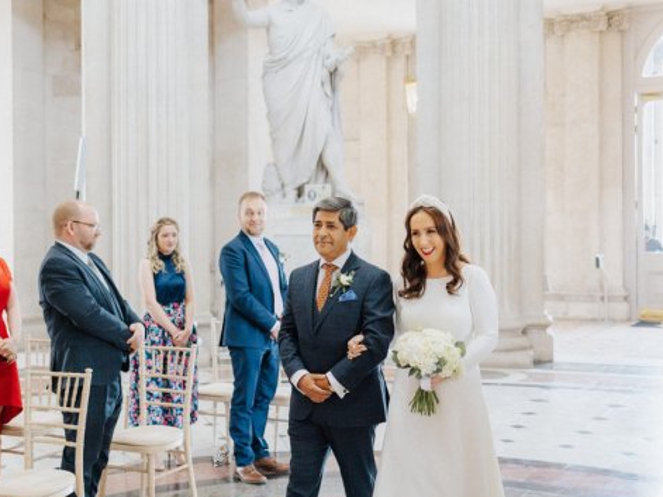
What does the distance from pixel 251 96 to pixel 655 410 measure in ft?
23.8

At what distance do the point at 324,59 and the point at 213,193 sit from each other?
3363 millimetres

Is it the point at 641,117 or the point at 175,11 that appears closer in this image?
the point at 175,11

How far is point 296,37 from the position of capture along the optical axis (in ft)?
32.0

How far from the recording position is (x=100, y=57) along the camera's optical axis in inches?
399

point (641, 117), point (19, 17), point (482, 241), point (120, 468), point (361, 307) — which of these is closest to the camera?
point (361, 307)

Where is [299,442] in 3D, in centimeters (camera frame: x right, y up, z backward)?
(-14, -82, -359)

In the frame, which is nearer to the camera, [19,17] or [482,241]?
[482,241]

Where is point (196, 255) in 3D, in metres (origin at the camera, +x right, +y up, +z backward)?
(-1.67, -0.09, -10.59)

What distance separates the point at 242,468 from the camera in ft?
17.0

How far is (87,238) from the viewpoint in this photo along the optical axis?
4.22 metres

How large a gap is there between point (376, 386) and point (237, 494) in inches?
69.8

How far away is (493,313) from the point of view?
3530 mm

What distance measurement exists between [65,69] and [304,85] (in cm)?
472

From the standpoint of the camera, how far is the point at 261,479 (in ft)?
16.9

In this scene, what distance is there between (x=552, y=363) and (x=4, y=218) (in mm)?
7767

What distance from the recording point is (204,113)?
10.5 metres

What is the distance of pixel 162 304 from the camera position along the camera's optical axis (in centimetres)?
594

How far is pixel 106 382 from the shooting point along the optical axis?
13.7ft

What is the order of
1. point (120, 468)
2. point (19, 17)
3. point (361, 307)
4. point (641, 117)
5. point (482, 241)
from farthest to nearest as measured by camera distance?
1. point (641, 117)
2. point (19, 17)
3. point (482, 241)
4. point (120, 468)
5. point (361, 307)

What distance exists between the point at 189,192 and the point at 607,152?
33.0 ft

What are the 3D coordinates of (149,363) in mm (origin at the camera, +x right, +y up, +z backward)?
(-1253, -797, -5881)

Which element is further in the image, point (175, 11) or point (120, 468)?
point (175, 11)
